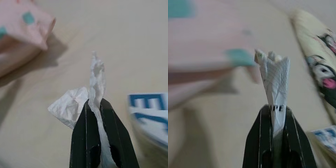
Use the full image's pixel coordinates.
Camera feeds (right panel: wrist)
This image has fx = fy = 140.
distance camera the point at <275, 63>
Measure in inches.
roughly 3.6 inches
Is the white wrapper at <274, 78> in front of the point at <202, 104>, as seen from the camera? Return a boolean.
true
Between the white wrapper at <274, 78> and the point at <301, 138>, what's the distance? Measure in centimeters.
roughly 3.6 centimeters
